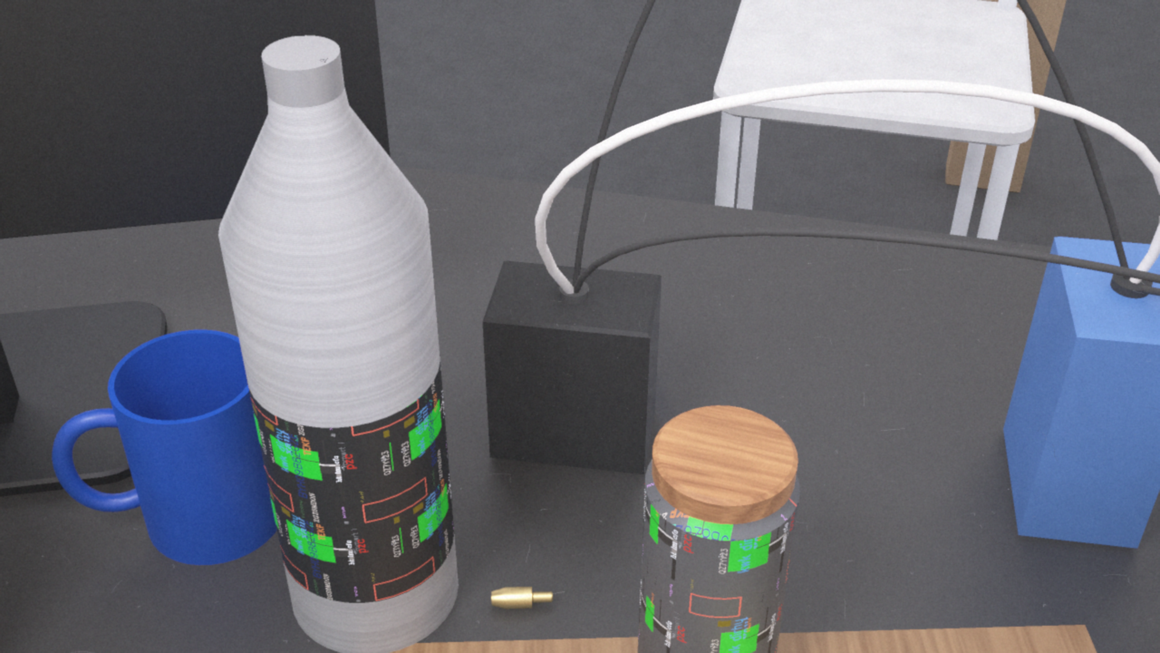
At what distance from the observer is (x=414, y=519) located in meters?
0.627

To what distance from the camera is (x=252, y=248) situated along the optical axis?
0.531 metres

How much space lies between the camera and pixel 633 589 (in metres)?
0.705

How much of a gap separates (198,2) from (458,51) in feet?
7.667

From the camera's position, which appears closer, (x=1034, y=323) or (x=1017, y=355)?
(x=1034, y=323)

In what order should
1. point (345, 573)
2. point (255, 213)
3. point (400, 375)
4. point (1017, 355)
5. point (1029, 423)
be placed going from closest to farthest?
point (255, 213)
point (400, 375)
point (345, 573)
point (1029, 423)
point (1017, 355)

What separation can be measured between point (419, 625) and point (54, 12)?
14.28 inches

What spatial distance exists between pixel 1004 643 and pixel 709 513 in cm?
21.9

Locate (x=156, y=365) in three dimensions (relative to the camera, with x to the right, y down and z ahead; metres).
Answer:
(-0.229, 0.021, 0.714)

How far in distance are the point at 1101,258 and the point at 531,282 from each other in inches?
12.06

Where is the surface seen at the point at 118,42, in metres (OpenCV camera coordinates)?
(-0.241, -0.148, 0.690)

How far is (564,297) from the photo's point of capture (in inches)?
28.70

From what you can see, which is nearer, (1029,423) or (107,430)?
(1029,423)

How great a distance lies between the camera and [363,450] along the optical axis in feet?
1.921

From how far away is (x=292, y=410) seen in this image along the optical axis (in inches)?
22.55

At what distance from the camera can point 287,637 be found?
68.0cm

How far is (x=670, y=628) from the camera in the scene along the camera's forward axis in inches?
23.87
